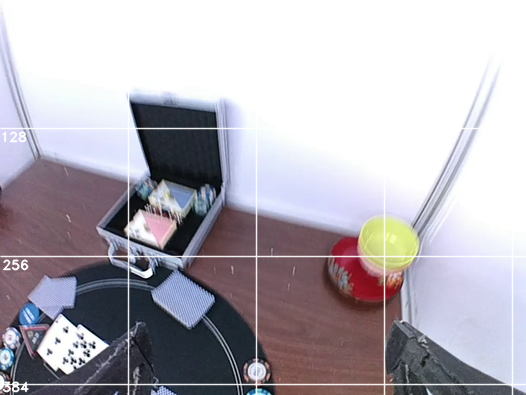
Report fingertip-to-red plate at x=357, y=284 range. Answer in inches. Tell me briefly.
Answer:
Looks like 17.4 inches.
